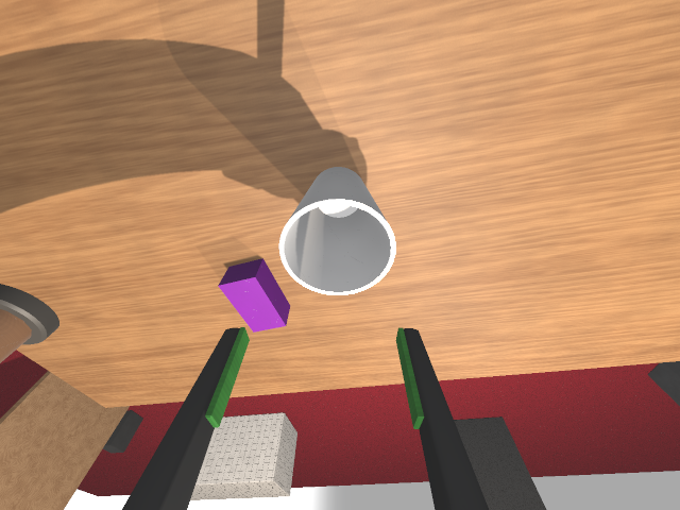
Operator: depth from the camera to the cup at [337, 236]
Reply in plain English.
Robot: It's 0.208 m away.
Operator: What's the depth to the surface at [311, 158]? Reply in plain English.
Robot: The camera is 0.202 m from the surface at [311, 158].
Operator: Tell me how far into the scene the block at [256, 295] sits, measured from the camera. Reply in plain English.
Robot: Somewhere near 0.250 m.
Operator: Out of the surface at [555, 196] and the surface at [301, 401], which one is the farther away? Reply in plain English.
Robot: That would be the surface at [301, 401].
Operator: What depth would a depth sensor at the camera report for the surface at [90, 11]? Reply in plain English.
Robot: Close to 0.152 m.
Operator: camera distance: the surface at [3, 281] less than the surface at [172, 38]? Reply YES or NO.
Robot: NO
